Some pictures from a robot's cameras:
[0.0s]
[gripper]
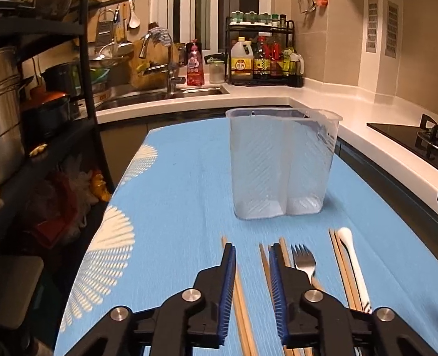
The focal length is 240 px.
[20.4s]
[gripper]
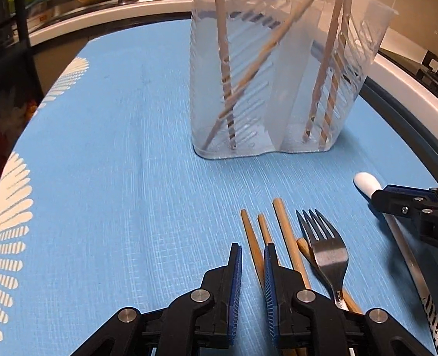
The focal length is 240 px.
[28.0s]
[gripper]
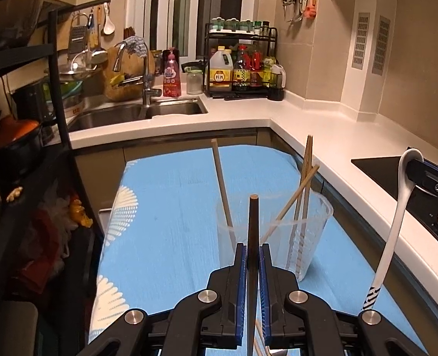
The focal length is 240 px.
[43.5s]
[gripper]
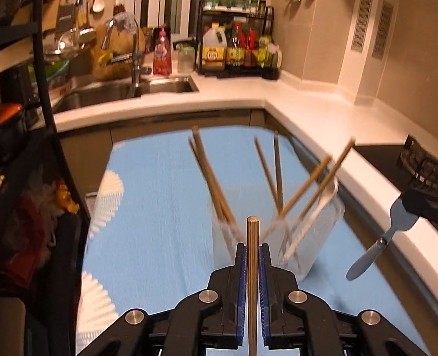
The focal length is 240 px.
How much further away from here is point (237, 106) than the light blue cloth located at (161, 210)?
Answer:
Point (237, 106) is farther by 39.8 cm.
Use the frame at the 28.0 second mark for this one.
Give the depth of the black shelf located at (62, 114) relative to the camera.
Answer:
The depth is 69.0 cm.
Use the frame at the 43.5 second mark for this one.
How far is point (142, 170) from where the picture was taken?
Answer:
Roughly 54.4 cm.
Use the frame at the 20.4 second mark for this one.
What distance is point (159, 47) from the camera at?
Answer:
Looks like 37.8 cm.
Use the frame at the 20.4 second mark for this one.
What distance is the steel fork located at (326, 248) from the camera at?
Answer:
13.6 cm or so.
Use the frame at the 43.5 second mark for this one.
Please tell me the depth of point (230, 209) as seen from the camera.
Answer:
27.0 cm, roughly.
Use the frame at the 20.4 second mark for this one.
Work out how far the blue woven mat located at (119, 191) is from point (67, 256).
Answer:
6.3 cm or so.
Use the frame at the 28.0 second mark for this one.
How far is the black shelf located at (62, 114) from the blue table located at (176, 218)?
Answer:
Close to 60.3 cm.
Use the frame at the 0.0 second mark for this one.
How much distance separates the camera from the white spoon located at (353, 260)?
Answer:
Estimated at 24.5 cm.
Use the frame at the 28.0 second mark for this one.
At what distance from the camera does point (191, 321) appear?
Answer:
Point (191, 321) sits about 6.1 cm away.
